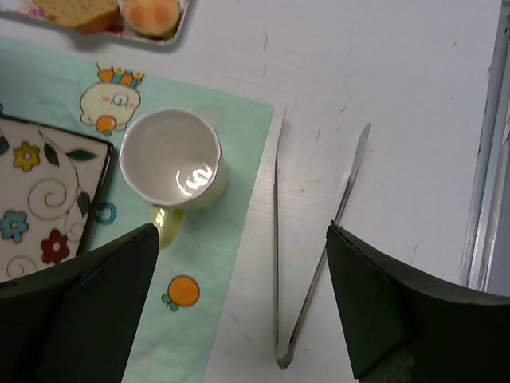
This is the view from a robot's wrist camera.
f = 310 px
Would pulling the square flowered plate at (53, 167) to the right bring it closer to the centre of the photo?
=> Yes
Does moving the square flowered plate at (53, 167) to the image centre require increasing its x-coordinate?
=> Yes
